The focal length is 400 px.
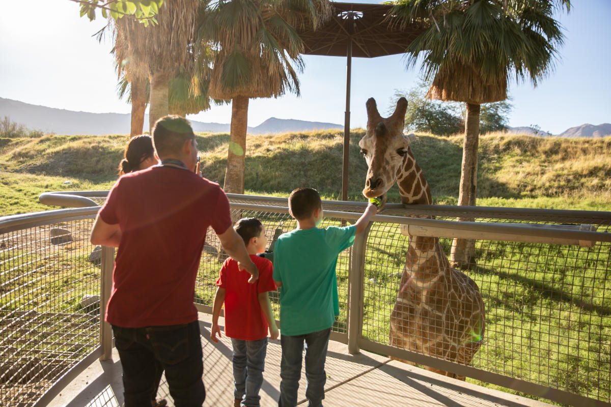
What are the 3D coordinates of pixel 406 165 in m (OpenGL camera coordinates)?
(1.03, 0.39, -4.06)

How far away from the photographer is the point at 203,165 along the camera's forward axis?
26141mm

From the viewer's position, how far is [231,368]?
139 inches

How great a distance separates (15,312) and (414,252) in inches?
130

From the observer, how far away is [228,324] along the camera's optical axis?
2779 mm

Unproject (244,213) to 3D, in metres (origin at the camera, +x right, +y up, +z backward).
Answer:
(-0.73, -0.13, -4.80)

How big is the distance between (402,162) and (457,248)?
599 centimetres

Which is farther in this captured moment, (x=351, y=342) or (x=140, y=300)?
(x=351, y=342)

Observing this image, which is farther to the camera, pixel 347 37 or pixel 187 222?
pixel 347 37

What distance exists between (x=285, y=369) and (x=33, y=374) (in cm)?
345

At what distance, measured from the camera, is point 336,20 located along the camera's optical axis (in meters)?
10.7

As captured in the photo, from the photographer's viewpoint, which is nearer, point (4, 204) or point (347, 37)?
point (347, 37)

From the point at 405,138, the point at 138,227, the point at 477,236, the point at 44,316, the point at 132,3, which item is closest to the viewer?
the point at 138,227

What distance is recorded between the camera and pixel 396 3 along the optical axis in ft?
32.3

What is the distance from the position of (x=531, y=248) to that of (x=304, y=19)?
990 centimetres

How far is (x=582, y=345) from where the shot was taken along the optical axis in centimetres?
635

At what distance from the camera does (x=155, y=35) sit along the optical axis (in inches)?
350

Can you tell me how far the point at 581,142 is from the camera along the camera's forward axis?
22.7m

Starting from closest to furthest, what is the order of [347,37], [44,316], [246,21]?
[44,316] → [246,21] → [347,37]

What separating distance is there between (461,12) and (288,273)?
29.4 feet

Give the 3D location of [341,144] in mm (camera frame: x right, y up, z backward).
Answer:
(2381, 3846, -26062)

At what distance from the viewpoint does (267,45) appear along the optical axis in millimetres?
9758

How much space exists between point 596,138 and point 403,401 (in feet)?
85.3
